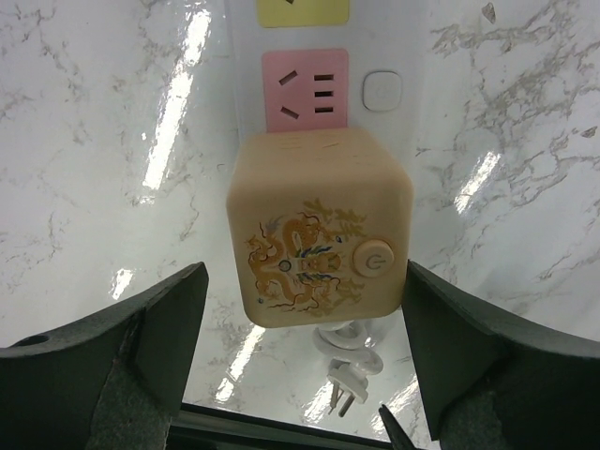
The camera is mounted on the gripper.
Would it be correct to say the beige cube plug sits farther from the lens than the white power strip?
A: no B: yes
A
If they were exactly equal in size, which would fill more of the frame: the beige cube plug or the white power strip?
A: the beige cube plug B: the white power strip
A
